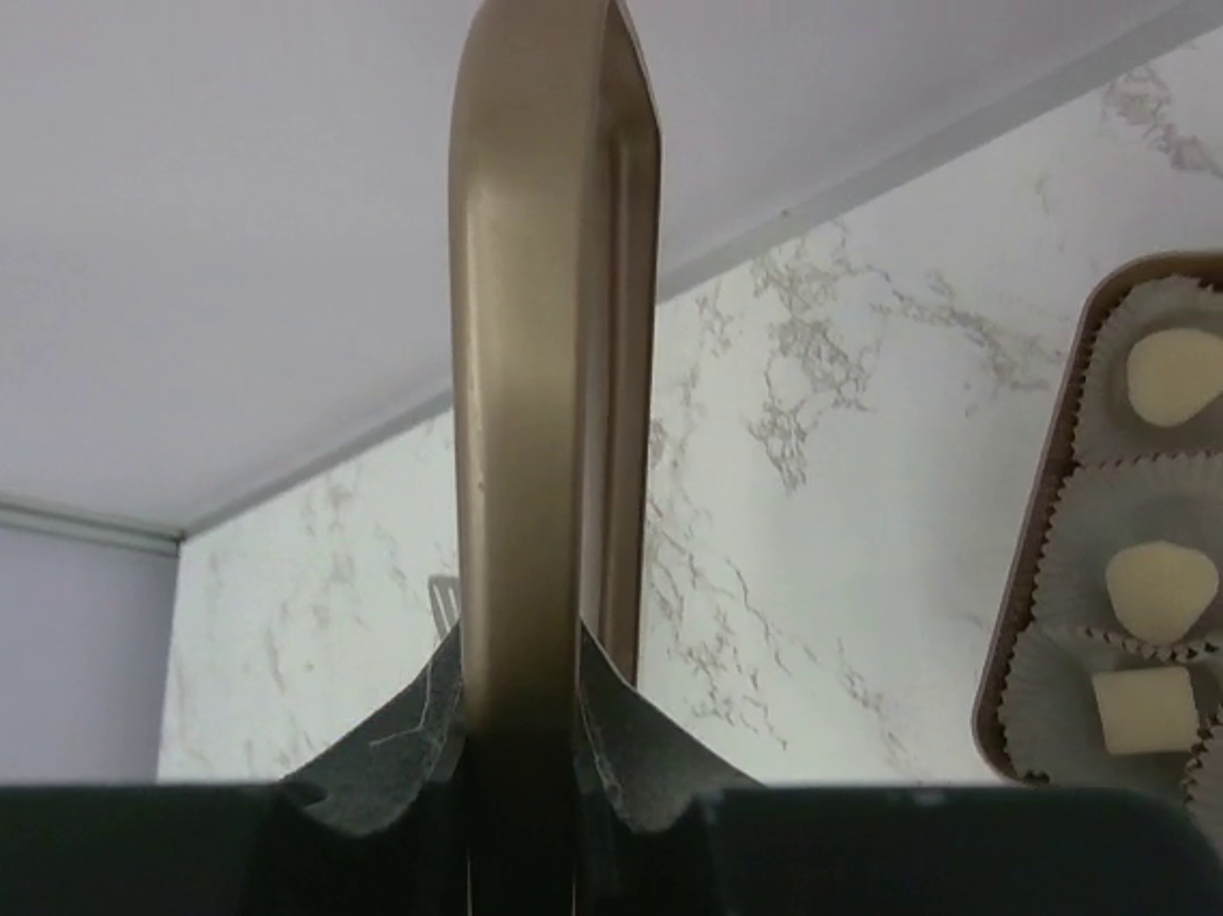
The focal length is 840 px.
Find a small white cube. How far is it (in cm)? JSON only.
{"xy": [1148, 715], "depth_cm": 27.8}
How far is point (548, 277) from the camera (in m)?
0.071
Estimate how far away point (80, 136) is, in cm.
39.9
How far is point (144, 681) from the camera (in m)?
0.943
